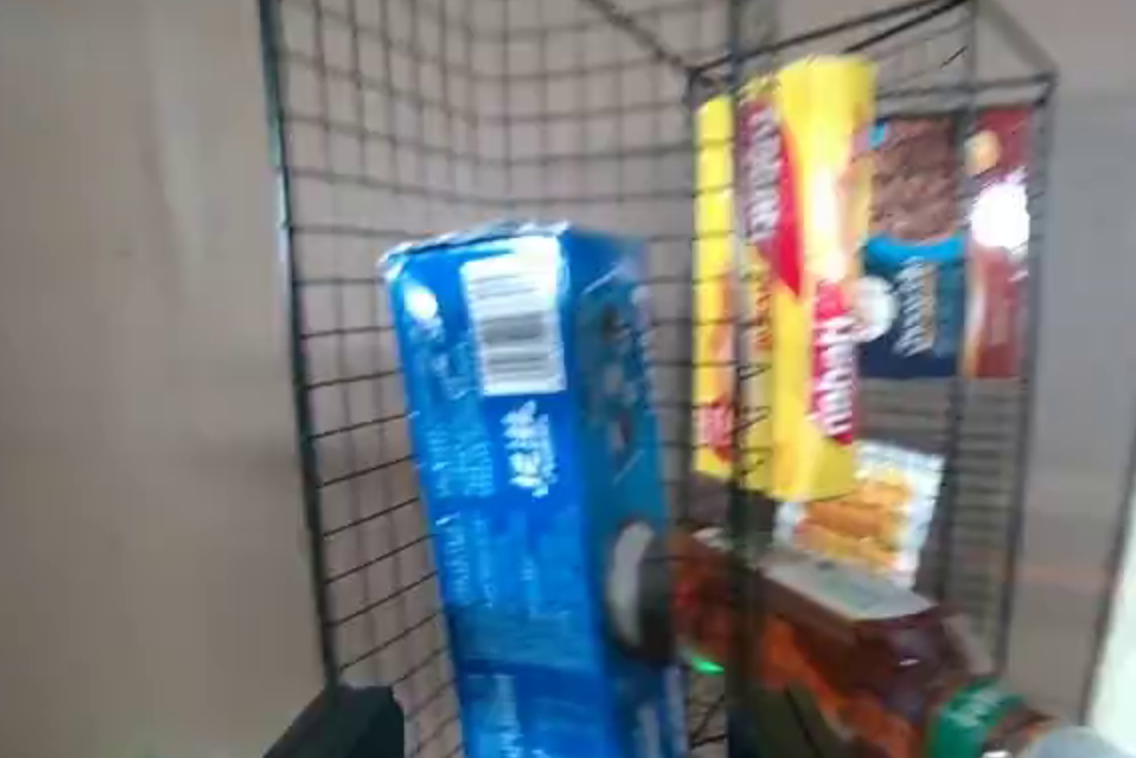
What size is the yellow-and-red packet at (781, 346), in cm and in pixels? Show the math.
True size ≈ 19.5 cm
Edge pixels: (779, 498), (785, 68)
Size in the image = √((785 − 779)² + (498 − 68)²) = 430 px
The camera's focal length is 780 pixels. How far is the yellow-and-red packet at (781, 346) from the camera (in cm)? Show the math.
Depth = focal length × true size / size in the image = 780 × 19.5 / 430 = 35.4 cm
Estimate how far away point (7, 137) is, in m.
0.887
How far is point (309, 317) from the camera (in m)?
0.755
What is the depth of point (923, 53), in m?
0.501
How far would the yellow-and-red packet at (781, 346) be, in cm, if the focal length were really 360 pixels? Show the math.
Depth = focal length × true size / size in the image = 360 × 19.5 / 430 = 16.3 cm
